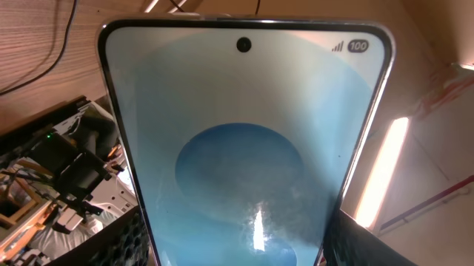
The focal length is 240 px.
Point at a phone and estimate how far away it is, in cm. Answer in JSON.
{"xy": [246, 94], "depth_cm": 6.7}
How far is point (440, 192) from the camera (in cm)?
187.0
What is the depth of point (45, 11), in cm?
25.8
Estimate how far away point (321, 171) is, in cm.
7.8
